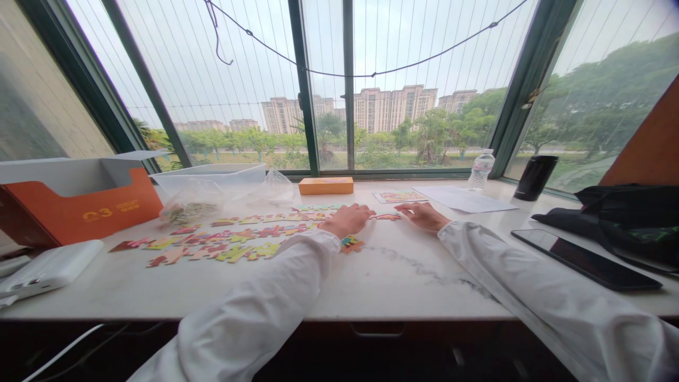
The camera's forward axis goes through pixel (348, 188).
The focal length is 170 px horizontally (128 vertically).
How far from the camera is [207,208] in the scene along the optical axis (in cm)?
53.3

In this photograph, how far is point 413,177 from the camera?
92.3cm

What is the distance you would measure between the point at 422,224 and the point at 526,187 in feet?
1.74

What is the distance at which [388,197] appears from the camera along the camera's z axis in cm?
65.5

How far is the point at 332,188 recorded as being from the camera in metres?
0.69

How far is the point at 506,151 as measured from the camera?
870 millimetres

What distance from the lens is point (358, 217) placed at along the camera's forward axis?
373 mm

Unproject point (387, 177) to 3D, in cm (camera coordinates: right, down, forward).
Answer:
(21.5, -7.7, 92.0)

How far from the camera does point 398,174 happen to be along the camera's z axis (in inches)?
35.94

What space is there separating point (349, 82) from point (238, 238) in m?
0.88

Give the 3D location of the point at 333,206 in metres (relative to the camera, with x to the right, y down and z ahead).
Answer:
(-0.051, 0.083, 0.576)

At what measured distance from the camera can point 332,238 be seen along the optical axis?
0.29 meters

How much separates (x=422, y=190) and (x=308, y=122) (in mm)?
647

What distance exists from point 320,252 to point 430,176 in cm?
85.3

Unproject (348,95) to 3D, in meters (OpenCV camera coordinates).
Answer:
(0.004, -0.561, 0.765)

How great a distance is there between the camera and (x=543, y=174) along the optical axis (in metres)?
0.57
